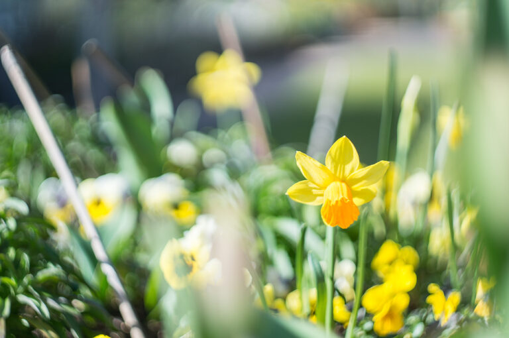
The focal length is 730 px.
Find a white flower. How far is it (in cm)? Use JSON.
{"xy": [412, 199], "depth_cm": 60.6}
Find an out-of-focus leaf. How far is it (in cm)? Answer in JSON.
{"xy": [132, 141], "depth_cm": 68.0}
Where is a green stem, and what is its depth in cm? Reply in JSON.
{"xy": [388, 111], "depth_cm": 52.4}
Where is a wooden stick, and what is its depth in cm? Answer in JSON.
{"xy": [253, 105], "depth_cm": 77.8}
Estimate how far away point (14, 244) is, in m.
0.477
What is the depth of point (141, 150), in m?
0.690
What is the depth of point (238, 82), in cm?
80.6
